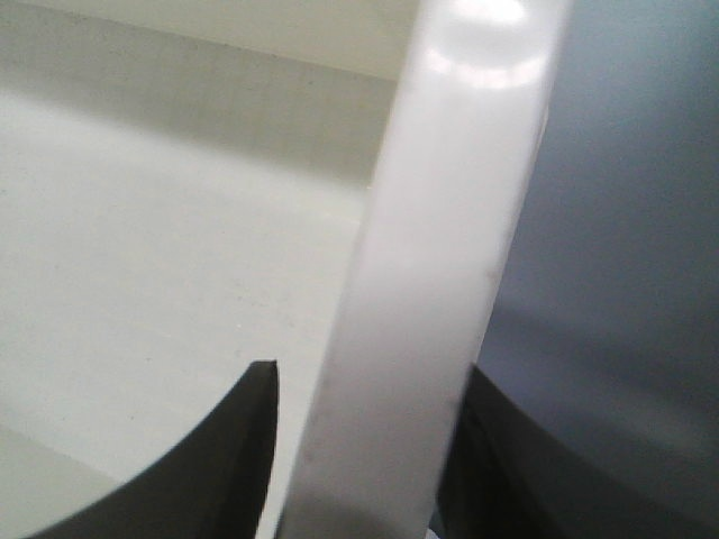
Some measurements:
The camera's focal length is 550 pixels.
What distance separates the point at (223, 325) from the camera? [inches]
Answer:
11.9
What distance separates the point at (70, 62) from the camera? [inches]
Answer:
13.3
What distance separates the point at (529, 56) from the camera? [inches]
Answer:
3.0
What distance separates the point at (404, 49) from the camera? [inches]
Answer:
8.7
What distance separates the point at (62, 33) from the camera? [inches]
Answer:
13.4
What distance separates the point at (39, 233) from the camera? [inches]
Answer:
13.3
